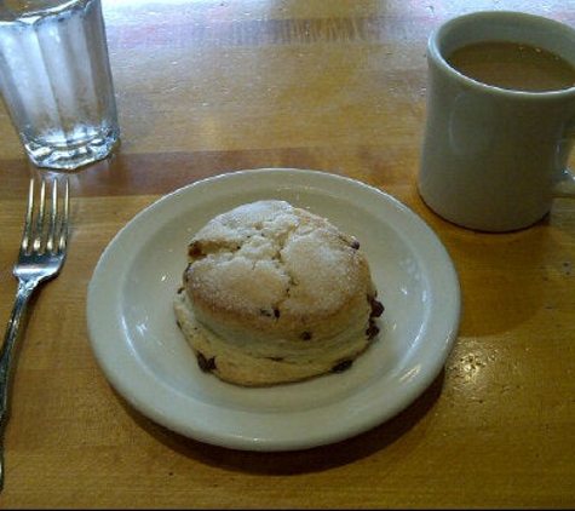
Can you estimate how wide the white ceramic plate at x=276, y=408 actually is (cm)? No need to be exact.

around 17cm

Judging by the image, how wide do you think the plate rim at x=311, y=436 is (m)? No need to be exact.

around 0.16m

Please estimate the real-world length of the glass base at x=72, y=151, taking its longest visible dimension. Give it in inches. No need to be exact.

around 2in

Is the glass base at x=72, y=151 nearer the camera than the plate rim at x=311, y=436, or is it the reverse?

the plate rim

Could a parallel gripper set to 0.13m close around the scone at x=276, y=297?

yes

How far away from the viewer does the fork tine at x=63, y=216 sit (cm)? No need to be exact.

around 53cm

